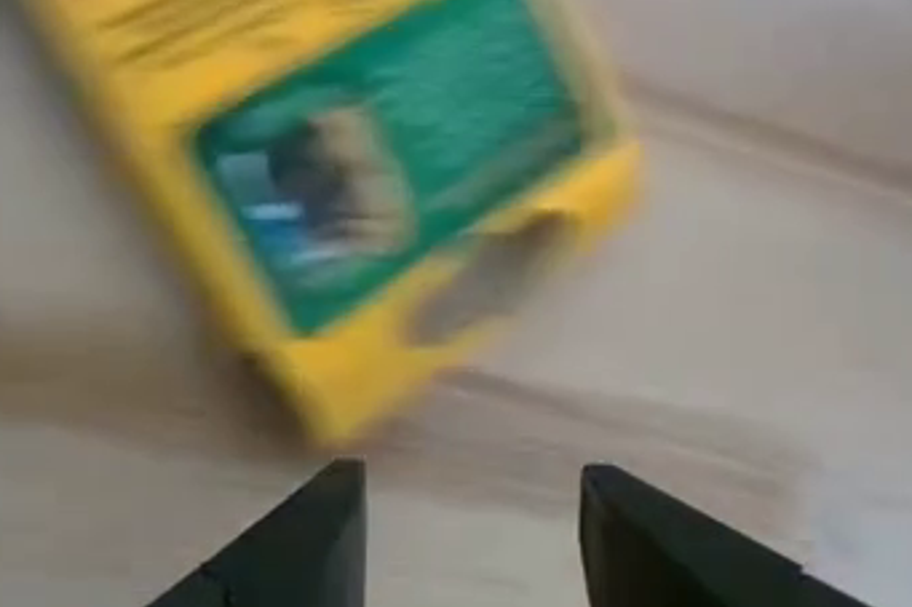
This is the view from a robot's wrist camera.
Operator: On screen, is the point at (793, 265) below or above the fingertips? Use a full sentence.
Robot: In the picture, the point at (793, 265) is above the fingertips.
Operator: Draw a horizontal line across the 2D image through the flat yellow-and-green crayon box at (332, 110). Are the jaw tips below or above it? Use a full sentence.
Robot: In the 2D image, the jaw tips are below the flat yellow-and-green crayon box at (332, 110).
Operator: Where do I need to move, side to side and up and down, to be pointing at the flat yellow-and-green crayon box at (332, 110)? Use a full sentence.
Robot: The alignment correction needed for the flat yellow-and-green crayon box at (332, 110) in the end effector's frame is 1.9 cm left and 4.4 cm up.
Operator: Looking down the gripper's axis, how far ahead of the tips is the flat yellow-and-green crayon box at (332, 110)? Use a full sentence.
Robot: Moving straight along its axis, the tool tip reaches the level of the flat yellow-and-green crayon box at (332, 110) after 3.1 cm.
